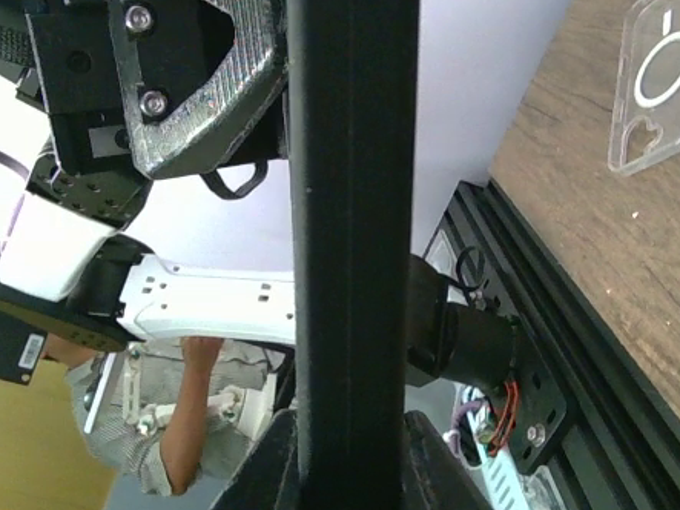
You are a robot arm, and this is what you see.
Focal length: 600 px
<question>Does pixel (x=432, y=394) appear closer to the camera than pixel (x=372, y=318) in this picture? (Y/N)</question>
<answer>N</answer>
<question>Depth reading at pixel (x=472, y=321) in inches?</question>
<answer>approx. 18.6 inches</answer>
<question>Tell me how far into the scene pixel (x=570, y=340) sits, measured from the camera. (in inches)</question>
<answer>approx. 17.3 inches</answer>
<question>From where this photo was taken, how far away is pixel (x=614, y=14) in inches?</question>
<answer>approx. 20.0 inches</answer>
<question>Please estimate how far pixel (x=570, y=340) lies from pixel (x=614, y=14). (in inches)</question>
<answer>approx. 11.3 inches</answer>
